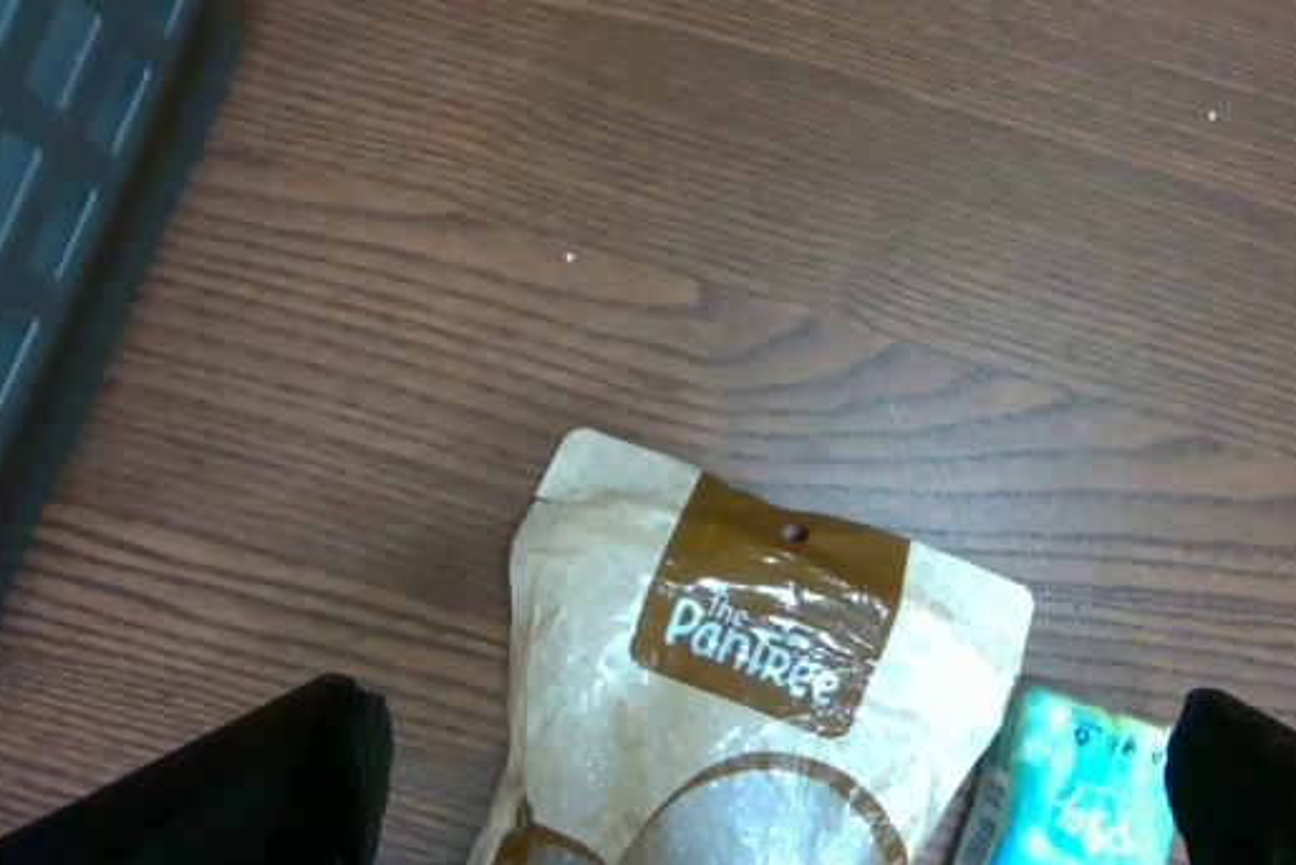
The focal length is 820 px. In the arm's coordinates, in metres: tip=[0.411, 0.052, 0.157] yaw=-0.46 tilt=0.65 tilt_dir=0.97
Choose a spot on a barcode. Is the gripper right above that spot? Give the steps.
Barcode: pixel (979, 841)
Spot straight below the gripper: (716, 645)
Error right in the picture ≈ 0.079 m
Error up in the picture ≈ -0.057 m
Picture right, in the arm's axes = (cos(yaw), sin(yaw)) = (cos(-0.46), sin(-0.46)) = (0.896, -0.444)
Picture up, in the arm's axes = (-sin(yaw), cos(yaw)) = (0.444, 0.896)
Move = error right × picture right + error up × picture up = 0.079 × (0.896, -0.444) + (-0.057) × (0.444, 0.896) = (0.045, -0.086) m
Target = tip + move = (0.411, 0.052) + (0.045, -0.086) = (0.456, -0.034) m
Distance to move = √(0.045² + (-0.086)²) = 0.097 m
Lined up (within 0.02 m)? 0.097 ≥ 0.02, so no
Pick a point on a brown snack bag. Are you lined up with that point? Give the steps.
Brown snack bag: pixel (765, 656)
Spot straight below the gripper: (716, 645)
Error right in the picture ≈ 0.014 m
Error up in the picture ≈ -0.004 m
Picture right, in the arm's axes = (cos(yaw), sin(yaw)) = (cos(-0.46), sin(-0.46)) = (0.896, -0.444)
Picture up, in the arm's axes = (-sin(yaw), cos(yaw)) = (0.444, 0.896)
Move = error right × picture right + error up × picture up = 0.014 × (0.896, -0.444) + (-0.004) × (0.444, 0.896) = (0.011, -0.010) m
Target = tip + move = (0.411, 0.052) + (0.011, -0.010) = (0.422, 0.042) m
Distance to move = √(0.011² + (-0.010)²) = 0.015 m
Lined up (within 0.02 m)? 0.015 < 0.02, so yes
